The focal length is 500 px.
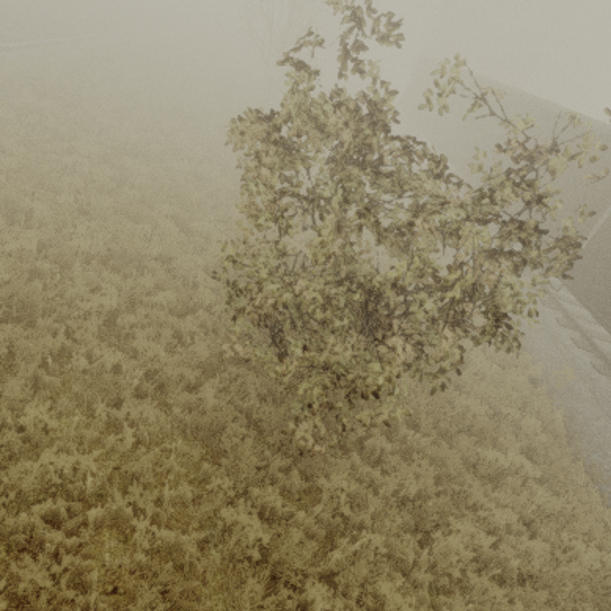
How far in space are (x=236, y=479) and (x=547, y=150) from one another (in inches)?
224

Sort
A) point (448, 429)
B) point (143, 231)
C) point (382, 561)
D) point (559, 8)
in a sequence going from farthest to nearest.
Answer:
point (559, 8)
point (143, 231)
point (448, 429)
point (382, 561)

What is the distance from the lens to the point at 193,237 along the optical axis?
39.4ft

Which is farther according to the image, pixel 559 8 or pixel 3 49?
pixel 559 8

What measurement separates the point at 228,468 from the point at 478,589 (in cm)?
354

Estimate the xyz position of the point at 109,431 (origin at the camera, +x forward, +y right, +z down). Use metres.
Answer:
(6.73, -2.70, 1.70)

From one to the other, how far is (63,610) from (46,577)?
344mm

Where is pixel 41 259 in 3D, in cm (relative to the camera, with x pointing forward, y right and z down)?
(855, -470, -82)

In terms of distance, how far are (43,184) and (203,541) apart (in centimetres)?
888

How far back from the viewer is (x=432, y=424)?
31.6ft

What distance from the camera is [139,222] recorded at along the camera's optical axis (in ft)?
38.1

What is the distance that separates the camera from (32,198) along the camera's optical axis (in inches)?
418

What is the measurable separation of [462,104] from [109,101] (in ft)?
55.6

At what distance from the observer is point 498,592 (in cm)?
668

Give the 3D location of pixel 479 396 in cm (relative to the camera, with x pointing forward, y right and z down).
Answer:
(1053, 346, 181)

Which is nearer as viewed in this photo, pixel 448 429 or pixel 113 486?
pixel 113 486

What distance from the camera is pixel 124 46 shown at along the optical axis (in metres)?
25.1

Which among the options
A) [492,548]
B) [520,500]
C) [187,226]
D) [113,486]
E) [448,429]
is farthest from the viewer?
[187,226]

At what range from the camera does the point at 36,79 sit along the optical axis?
16843mm

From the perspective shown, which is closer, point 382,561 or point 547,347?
point 382,561

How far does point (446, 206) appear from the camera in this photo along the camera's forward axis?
6035mm

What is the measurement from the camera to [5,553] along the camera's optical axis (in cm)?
504
